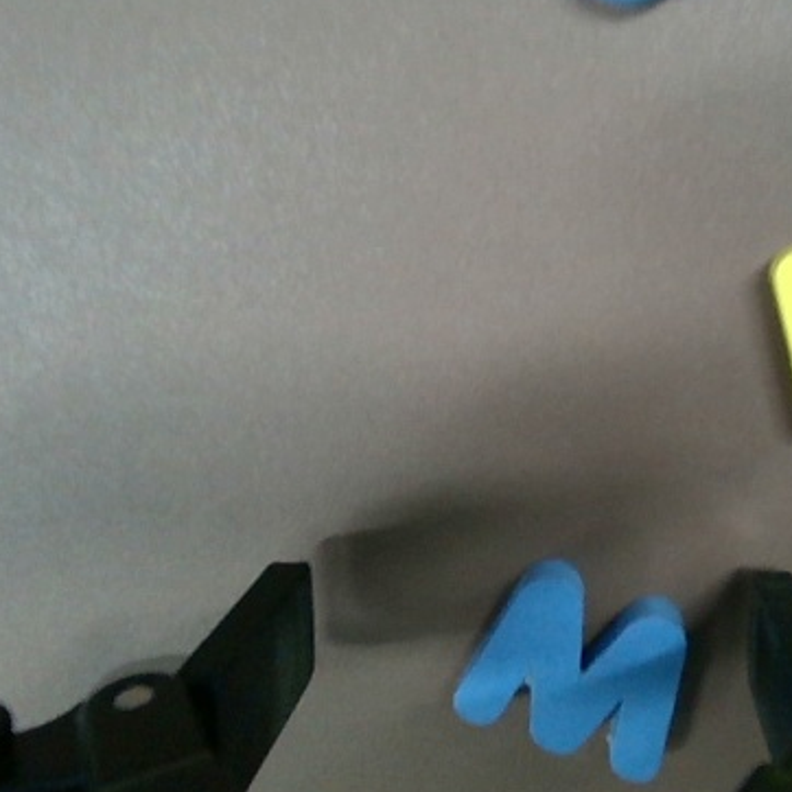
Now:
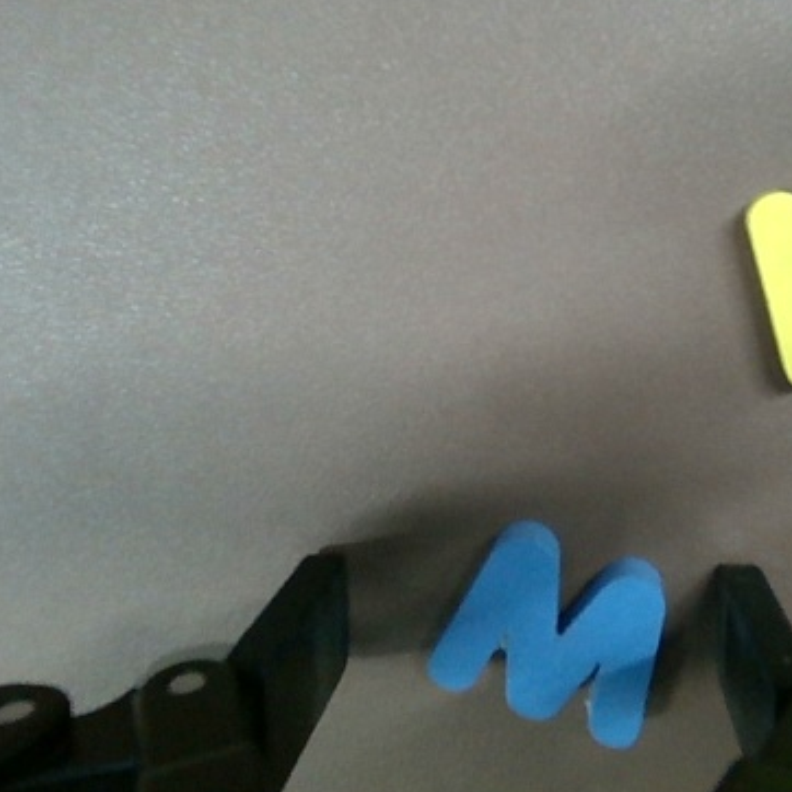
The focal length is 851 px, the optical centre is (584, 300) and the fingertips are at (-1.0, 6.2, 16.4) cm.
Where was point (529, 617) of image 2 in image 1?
[553, 654]
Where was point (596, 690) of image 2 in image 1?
[618, 726]
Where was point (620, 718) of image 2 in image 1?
[641, 753]
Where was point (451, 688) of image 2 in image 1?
[477, 722]
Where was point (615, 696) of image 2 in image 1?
[637, 732]
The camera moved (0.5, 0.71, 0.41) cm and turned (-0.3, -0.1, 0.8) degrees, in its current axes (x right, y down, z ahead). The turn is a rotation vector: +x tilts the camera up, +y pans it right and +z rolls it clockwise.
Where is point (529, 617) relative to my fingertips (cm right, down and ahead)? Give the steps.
Same point in image 1: (553, 654)
Lens distortion: small
With the camera's turn undone = (553, 654) rotated by (0.3, 0.1, -0.8) degrees = (559, 649)
Parallax in y = 649 - 617 = 32 px
Pixels from centre = 649 - 300 = 349 px
Depth = (focal length * move down - pixels from centre * move ahead) / parallax = (851 * 0.71 - 349 * 0.41) / 32 = (604.21 - 143.09) / 32 = 461.12 / 32 = 14.4 cm
Right of the camera = (x - centre x) * depth / focal length = (529 - 584) * 14.4 / 851 = -0.9 cm
Down from the camera = (y - centre y) * depth / focal length = (617 - 300) * 14.4 / 851 = 5.4 cm
From the fingertips = (right, down, depth) - fingertips = (-0.9, 5.4, 14.4) - (-1.0, 6.2, 16.4) = (0.1, -0.8, -2.0) cm
Would the fingertips close on that exact spot? maybe
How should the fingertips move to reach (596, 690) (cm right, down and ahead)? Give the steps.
Same point in image 1: (618, 726)
Lens distortion: small
With the camera's turn undone = (618, 726) rotated by (0.3, 0.1, -0.8) degrees = (625, 720)
Parallax in y = 720 - 690 = 30 px
Pixels from centre = 720 - 300 = 420 px
Depth = (focal length * move down - pixels from centre * move ahead) / parallax = (851 * 0.71 - 420 * 0.41) / 30 = (604.21 - 172.2) / 30 = 432.01 / 30 = 14.4 cm
Right of the camera = (x - centre x) * depth / focal length = (596 - 584) * 14.4 / 851 = 0.2 cm
Down from the camera = (y - centre y) * depth / focal length = (690 - 300) * 14.4 / 851 = 6.6 cm
From the fingertips = (right, down, depth) - fingertips = (0.2, 6.6, 14.4) - (-1.0, 6.2, 16.4) = (1.2, 0.4, -2.0) cm
Would the fingertips close on that exact spot? yes
